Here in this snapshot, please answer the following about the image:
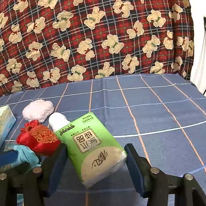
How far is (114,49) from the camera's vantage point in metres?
0.409

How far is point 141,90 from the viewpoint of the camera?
0.342 meters

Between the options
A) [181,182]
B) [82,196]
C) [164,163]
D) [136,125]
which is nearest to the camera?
[181,182]

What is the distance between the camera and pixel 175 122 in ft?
0.709

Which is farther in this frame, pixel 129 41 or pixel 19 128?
pixel 129 41

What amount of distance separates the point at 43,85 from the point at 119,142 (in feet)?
1.328

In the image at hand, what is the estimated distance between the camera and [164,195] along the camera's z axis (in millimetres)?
47

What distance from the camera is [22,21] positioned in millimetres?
294

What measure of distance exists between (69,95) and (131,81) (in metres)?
0.204

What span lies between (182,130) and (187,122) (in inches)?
1.22

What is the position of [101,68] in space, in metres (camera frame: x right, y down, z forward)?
(-0.003, -0.127, 0.446)

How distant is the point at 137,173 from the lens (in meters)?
0.076

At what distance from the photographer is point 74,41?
386 millimetres

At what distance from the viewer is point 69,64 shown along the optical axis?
0.429m

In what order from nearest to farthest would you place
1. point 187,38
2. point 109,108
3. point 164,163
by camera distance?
point 164,163, point 109,108, point 187,38

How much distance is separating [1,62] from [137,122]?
536mm

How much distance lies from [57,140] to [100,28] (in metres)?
0.372

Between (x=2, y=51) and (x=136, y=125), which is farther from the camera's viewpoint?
(x=2, y=51)

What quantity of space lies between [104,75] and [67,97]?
0.580 ft

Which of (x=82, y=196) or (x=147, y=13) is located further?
(x=147, y=13)

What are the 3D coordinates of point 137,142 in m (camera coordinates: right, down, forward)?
(0.057, 0.063, 0.189)

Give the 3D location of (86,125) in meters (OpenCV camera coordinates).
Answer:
(-0.017, 0.024, 0.128)

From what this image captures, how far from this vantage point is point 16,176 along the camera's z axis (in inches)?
2.32
